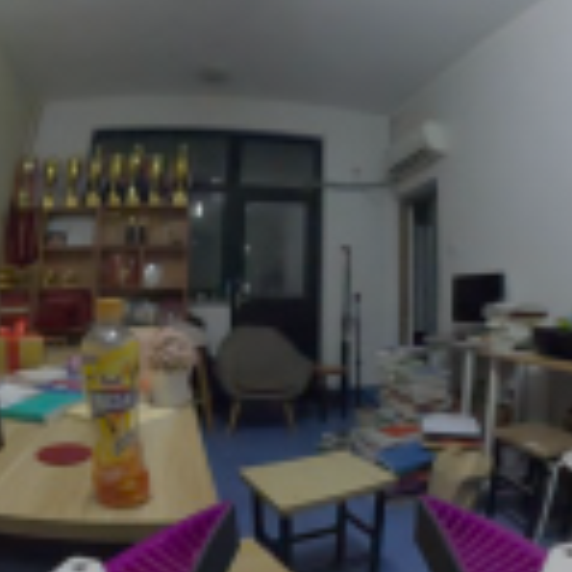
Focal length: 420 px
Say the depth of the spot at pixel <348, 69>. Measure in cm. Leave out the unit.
353.7
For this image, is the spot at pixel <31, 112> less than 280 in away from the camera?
yep
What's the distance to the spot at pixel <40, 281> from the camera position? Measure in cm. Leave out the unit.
346.9
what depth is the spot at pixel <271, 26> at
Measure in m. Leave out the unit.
2.869
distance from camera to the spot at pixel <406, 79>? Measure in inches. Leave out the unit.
141.5
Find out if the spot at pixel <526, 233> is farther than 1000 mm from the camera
yep
